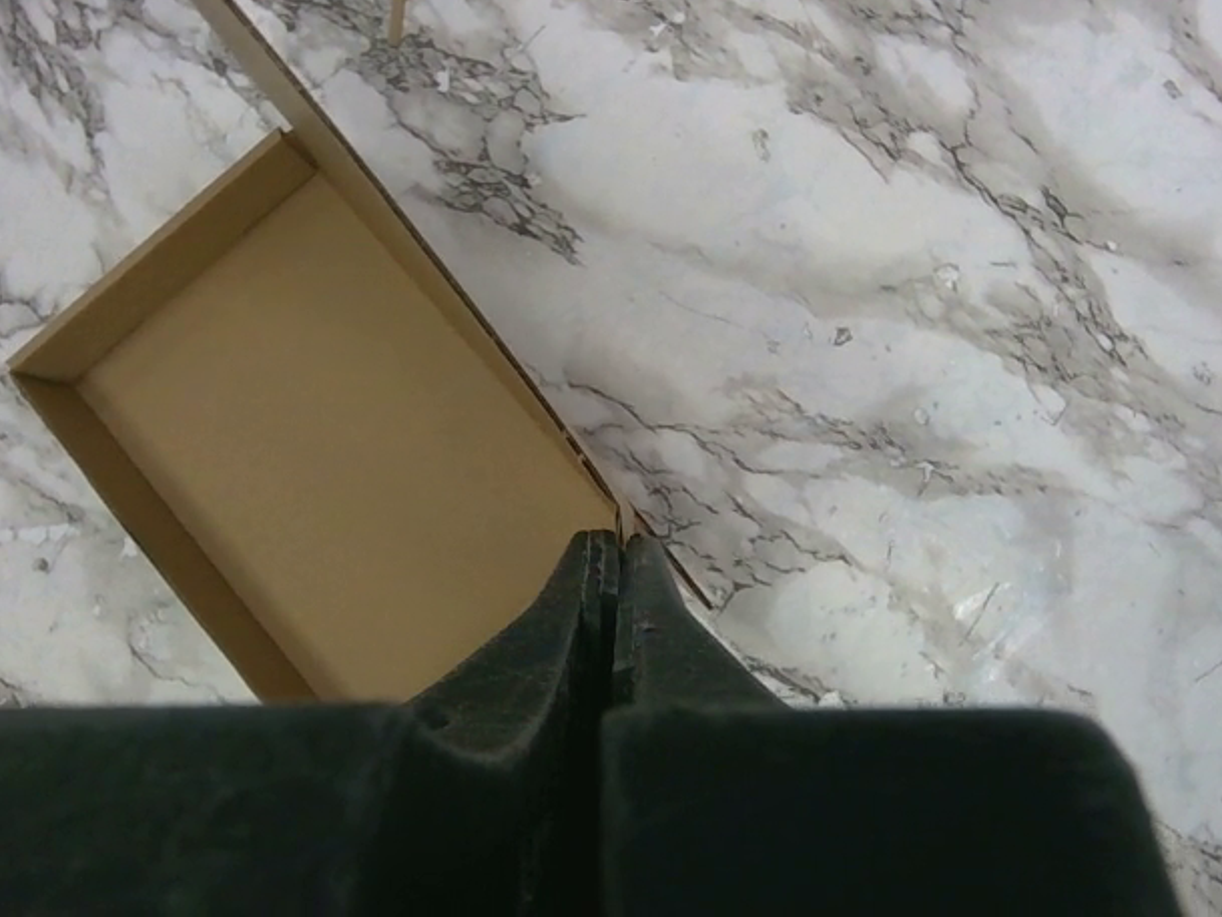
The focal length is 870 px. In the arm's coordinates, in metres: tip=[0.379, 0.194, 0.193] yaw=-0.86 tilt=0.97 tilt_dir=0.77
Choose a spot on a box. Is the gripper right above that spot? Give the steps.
Box: at (340, 470)
Spot straight below the gripper: (681, 536)
Gap right in the image ≈ -0.129 m
Gap up in the image ≈ 0.025 m
Image right, in the arm's axes = (cos(yaw), sin(yaw)) = (cos(-0.86), sin(-0.86)) = (0.652, -0.758)
Image up, in the arm's axes = (-sin(yaw), cos(yaw)) = (0.758, 0.652)
Move = gap right * image right + gap up * image up = -0.129 * (0.652, -0.758) + 0.025 * (0.758, 0.652) = (-0.065, 0.114) m
Goal = tip + move = (0.379, 0.194) + (-0.065, 0.114) = (0.314, 0.308) m
Distance to move = sqrt((-0.065)^2 + 0.114^2) = 0.131 m
Lined up (within 0.02 m)? 0.131 >= 0.02, so no
